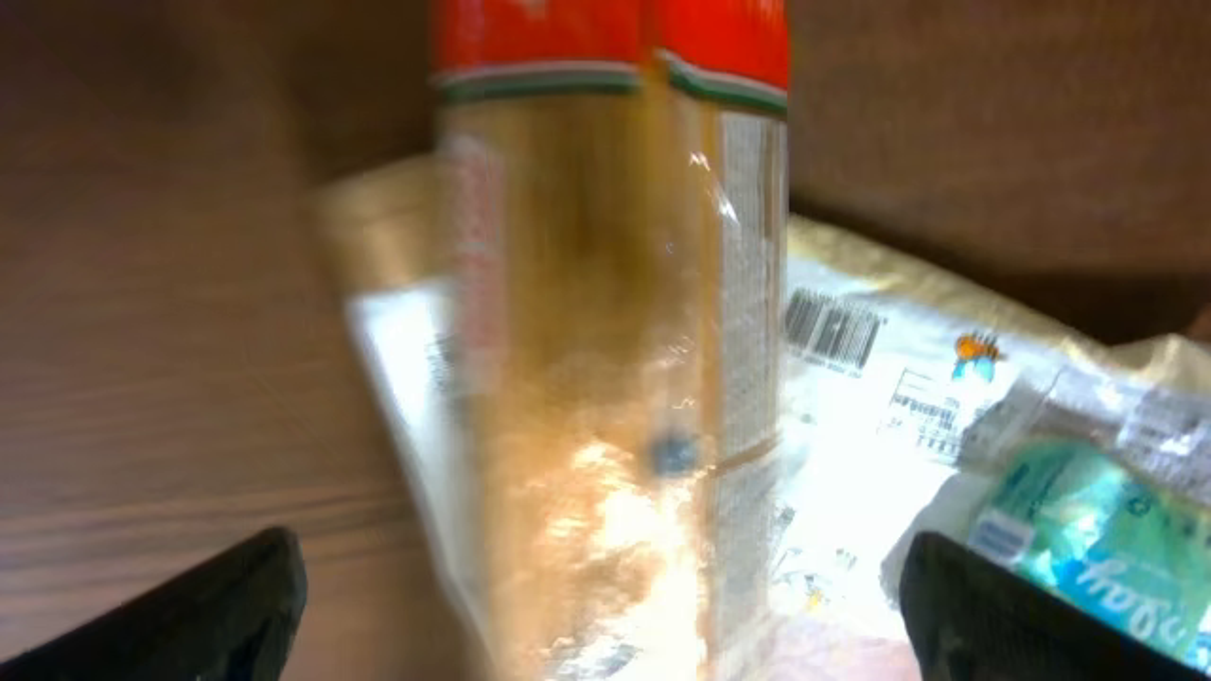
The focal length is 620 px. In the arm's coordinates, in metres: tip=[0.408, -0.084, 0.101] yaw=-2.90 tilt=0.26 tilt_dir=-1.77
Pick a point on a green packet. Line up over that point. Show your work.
Green packet: at (1083, 528)
Where the gripper would land: (564, 382)
Gap right in the picture: about 0.135 m
Gap up in the picture: about -0.027 m
Picture right, in the arm's axes = (cos(yaw), sin(yaw)) = (cos(-2.90), sin(-2.90)) = (-0.971, -0.239)
Picture up, in the arm's axes = (-sin(yaw), cos(yaw)) = (0.239, -0.971)
Move = gap right * picture right + gap up * picture up = 0.135 * (-0.971, -0.239) + (-0.027) * (0.239, -0.971) = (-0.138, -0.006) m
Goal = tip + move = (0.408, -0.084) + (-0.138, -0.006) = (0.270, -0.090) m
Distance to move = sqrt((-0.138)^2 + (-0.006)^2) = 0.138 m
Lined up before the move (within 0.02 m)? 0.138 >= 0.02, so no
